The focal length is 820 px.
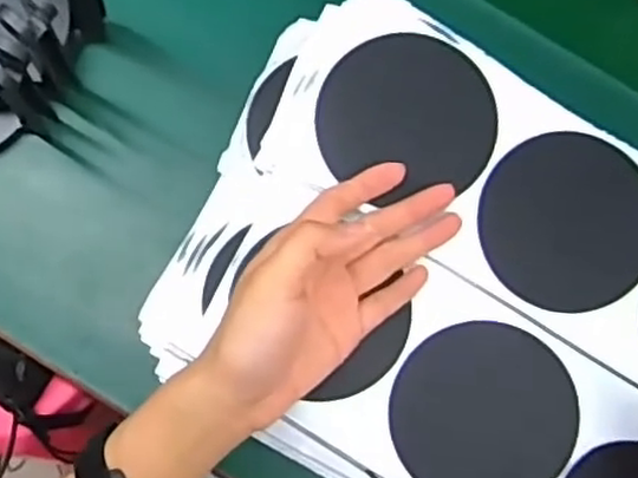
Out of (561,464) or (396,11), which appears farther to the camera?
(396,11)

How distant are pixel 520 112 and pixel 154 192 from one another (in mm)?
227

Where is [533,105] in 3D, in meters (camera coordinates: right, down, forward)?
(0.114, -0.070, 0.456)

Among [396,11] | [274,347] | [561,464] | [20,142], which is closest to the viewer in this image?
[274,347]

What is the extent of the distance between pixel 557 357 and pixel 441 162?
11.7cm

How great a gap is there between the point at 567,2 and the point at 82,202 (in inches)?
14.09

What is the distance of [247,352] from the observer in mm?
360

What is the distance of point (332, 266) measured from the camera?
0.411 m

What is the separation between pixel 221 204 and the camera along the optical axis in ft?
1.565

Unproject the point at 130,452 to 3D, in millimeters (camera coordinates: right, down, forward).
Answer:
(-93, 105, 387)

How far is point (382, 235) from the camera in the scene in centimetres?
42.8

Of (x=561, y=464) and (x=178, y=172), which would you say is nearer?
(x=561, y=464)

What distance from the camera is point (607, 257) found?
43.4cm

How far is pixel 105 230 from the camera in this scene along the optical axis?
51.5 centimetres

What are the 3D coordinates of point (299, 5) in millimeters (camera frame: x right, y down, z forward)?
(-13, -146, 533)

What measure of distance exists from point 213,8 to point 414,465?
1.034ft

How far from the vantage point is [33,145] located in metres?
0.516

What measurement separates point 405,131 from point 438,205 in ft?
0.147

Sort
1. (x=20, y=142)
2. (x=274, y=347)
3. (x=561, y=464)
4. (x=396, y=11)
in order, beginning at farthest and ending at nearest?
(x=20, y=142), (x=396, y=11), (x=561, y=464), (x=274, y=347)

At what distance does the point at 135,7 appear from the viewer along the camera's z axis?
0.538m

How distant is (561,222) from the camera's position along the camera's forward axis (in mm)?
437

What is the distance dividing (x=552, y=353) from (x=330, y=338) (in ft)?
0.383

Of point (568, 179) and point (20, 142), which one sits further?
point (20, 142)
